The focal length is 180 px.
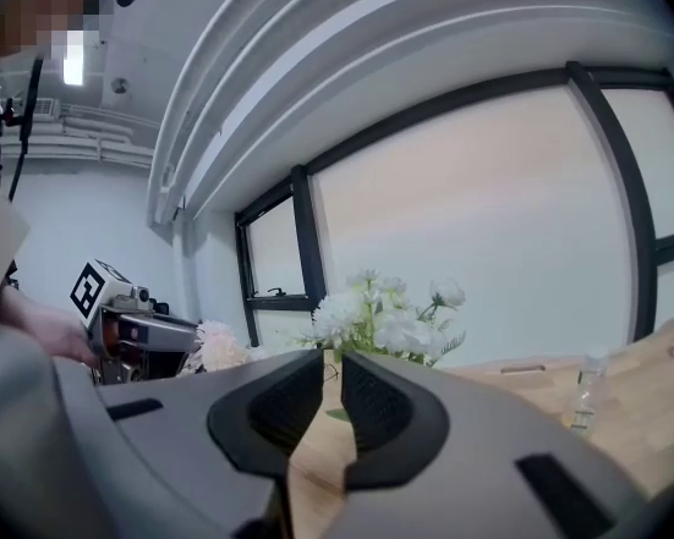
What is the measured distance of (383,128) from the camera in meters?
0.80

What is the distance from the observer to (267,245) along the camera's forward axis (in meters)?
1.47

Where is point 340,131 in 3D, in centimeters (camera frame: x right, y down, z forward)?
(2.6, -74.8, 85.6)

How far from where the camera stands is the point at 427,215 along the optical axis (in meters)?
0.78

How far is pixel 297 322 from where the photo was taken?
129.3 cm

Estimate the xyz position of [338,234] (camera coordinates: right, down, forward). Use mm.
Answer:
(8, -211, 1080)

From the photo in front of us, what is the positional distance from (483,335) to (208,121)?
177.8cm

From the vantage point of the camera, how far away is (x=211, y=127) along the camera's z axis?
783 millimetres

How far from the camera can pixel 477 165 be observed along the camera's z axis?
622 mm

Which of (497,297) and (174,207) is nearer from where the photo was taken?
(497,297)

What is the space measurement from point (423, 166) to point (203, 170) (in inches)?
65.09

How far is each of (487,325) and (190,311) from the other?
262.1cm

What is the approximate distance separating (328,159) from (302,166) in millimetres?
199

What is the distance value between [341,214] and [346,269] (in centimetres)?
32.4

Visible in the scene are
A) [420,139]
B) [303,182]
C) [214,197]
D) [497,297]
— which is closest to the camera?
[497,297]

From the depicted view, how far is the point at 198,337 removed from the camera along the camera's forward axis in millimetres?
169

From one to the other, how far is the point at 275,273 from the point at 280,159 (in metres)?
0.84

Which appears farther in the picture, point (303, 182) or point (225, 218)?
point (225, 218)

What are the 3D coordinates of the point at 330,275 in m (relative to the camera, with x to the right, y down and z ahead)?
(-0.037, 0.038, 1.132)

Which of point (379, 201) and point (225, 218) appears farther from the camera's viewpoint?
point (225, 218)

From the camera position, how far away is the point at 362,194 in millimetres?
964

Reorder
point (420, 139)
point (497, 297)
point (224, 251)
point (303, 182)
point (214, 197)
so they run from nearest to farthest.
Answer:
1. point (497, 297)
2. point (420, 139)
3. point (303, 182)
4. point (214, 197)
5. point (224, 251)

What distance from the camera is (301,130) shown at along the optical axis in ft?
2.59
